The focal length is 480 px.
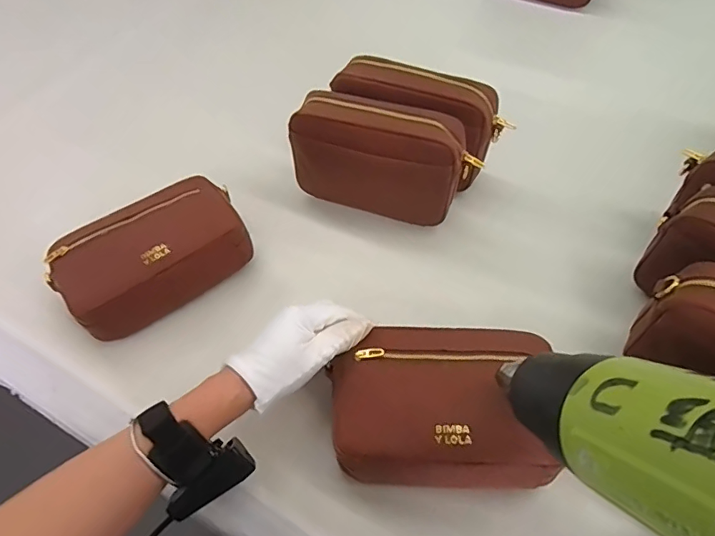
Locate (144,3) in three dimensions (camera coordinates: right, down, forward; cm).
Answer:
(-42.1, -52.4, 95.7)

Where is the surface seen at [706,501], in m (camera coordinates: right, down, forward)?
(0.114, 0.076, 0.158)

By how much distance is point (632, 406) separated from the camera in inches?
8.01

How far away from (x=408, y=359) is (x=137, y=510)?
234 millimetres

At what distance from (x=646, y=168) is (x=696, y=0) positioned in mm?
352

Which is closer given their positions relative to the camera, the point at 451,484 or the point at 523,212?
the point at 451,484

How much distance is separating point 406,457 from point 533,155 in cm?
41.1

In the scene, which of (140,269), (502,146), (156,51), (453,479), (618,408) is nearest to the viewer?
(618,408)

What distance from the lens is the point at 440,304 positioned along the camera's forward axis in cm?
53.1

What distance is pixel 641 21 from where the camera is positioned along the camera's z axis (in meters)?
0.743

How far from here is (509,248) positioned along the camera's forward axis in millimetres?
548

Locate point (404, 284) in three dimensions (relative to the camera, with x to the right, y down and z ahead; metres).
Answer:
(0.053, 0.018, 0.547)

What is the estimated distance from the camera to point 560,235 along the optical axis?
1.799ft

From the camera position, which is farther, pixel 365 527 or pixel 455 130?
pixel 455 130

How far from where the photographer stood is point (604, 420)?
0.213 m

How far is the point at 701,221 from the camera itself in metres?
0.419

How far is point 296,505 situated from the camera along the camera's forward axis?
16.37 inches

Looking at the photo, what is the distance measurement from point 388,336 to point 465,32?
0.630 meters

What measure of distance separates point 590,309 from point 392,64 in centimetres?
34.8

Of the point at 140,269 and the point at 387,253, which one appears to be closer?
the point at 140,269

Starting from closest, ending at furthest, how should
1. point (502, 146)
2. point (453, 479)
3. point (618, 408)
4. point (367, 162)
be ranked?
point (618, 408) < point (453, 479) < point (367, 162) < point (502, 146)

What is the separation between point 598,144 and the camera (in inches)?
24.56
